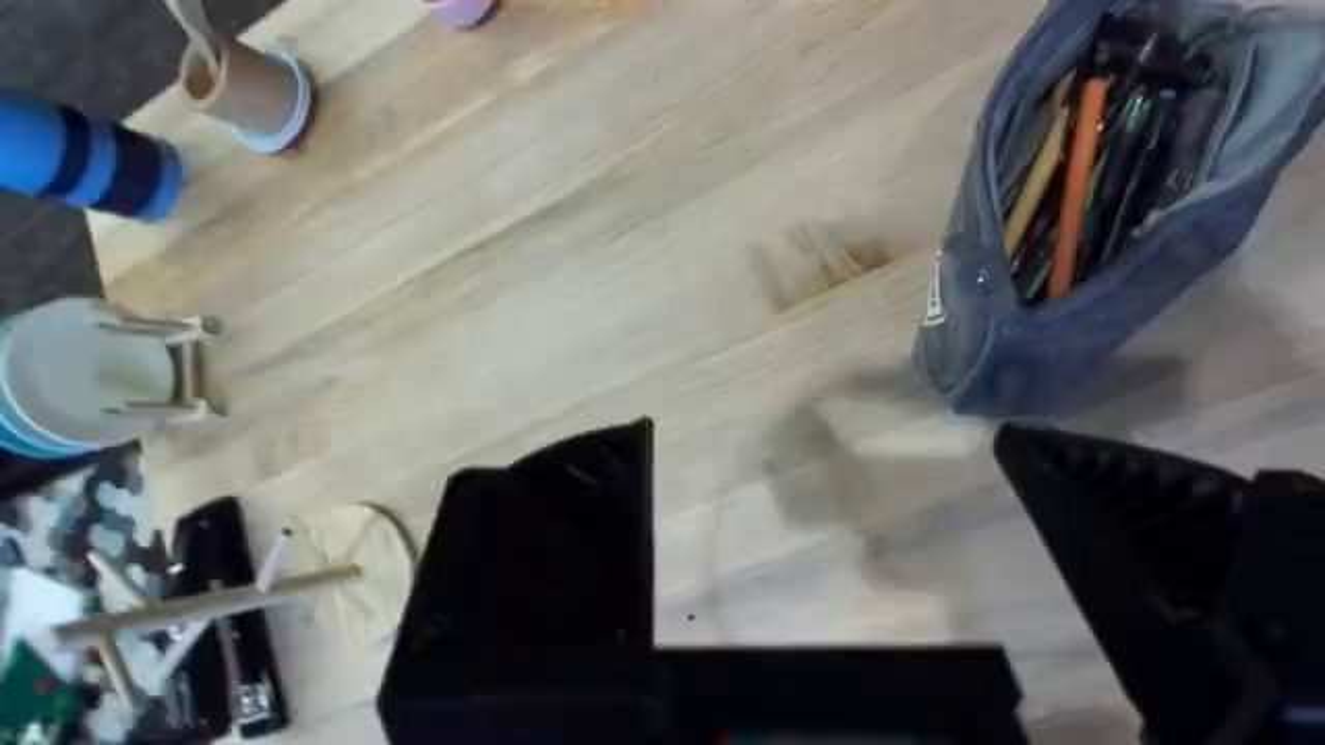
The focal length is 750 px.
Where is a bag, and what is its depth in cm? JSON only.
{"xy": [1098, 210], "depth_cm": 37.0}
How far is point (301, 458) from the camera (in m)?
0.588
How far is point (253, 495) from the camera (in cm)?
60.4
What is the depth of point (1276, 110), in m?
0.331
